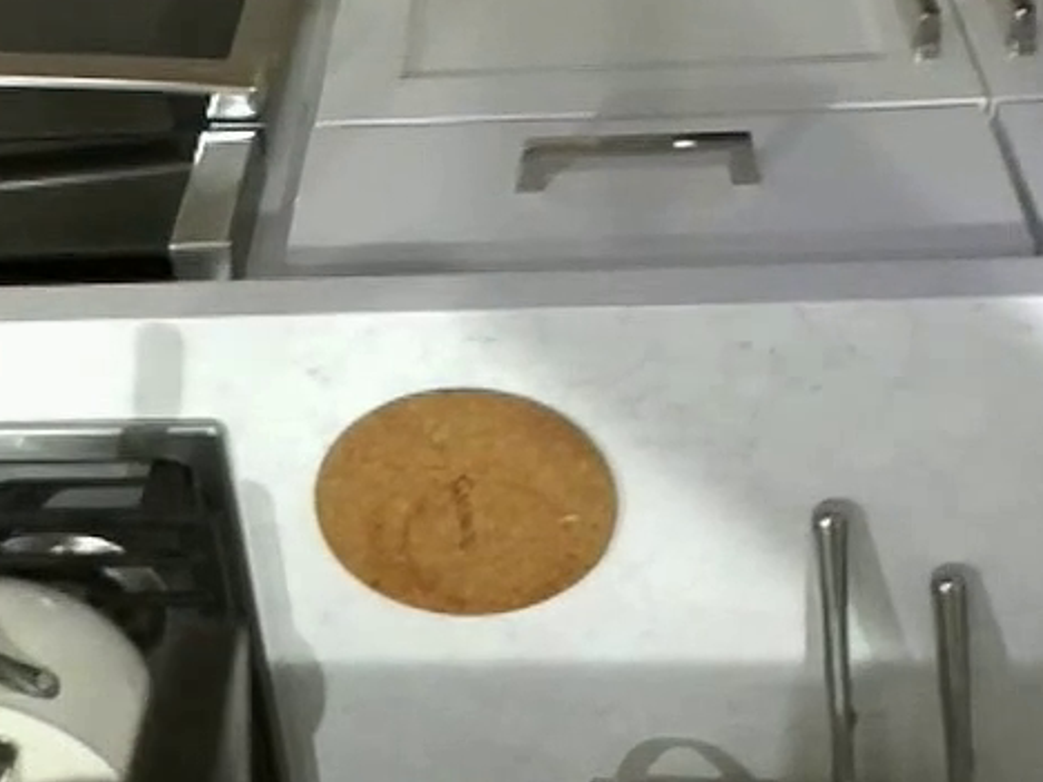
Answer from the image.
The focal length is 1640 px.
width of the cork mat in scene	7 inches
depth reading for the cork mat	39 inches
